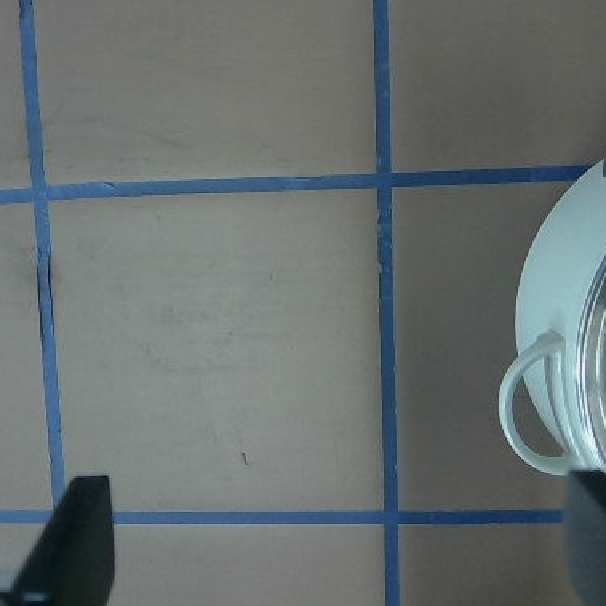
the pot at column 557, row 285 distance (gripper tips): 27.6 cm
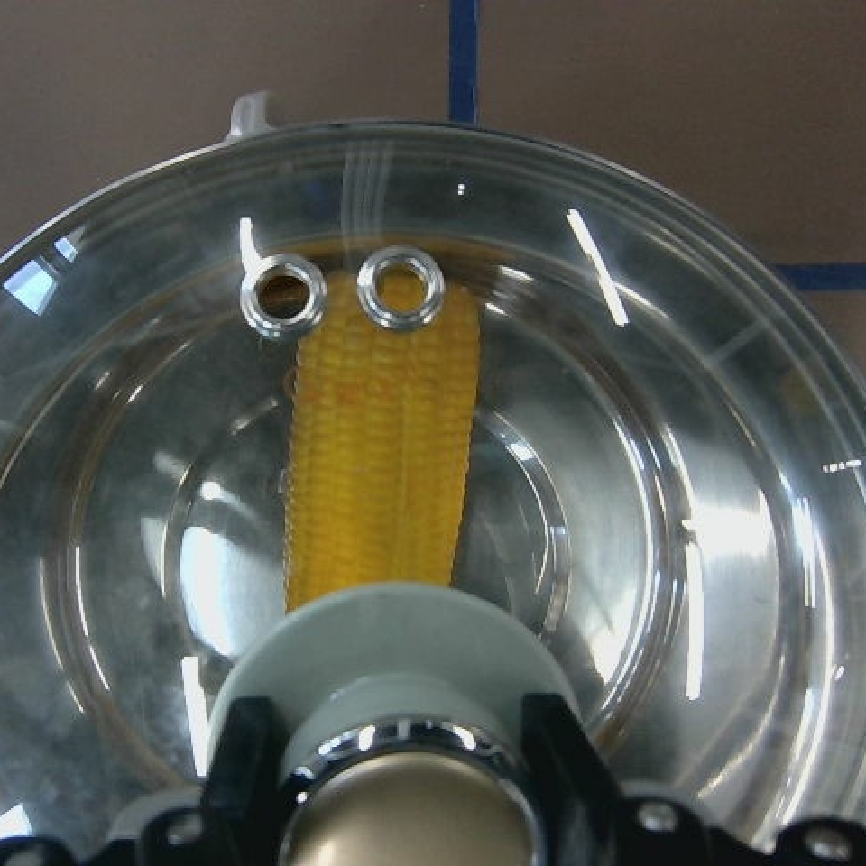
the corn at column 381, row 468 distance (gripper tips): 7.9 cm
